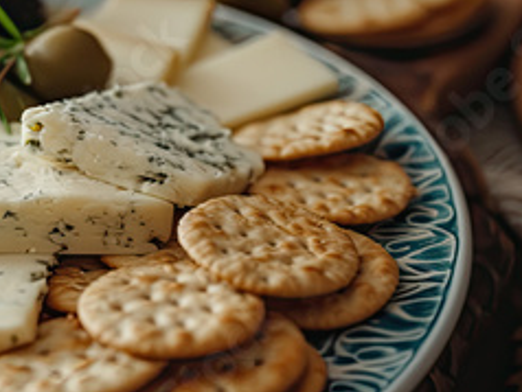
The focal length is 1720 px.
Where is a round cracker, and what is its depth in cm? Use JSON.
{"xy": [167, 312], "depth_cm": 41.0}
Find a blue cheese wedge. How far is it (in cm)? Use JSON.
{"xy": [18, 200], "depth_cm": 44.2}
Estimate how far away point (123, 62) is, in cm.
52.6
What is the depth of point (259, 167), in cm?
47.4
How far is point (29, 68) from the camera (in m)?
0.497
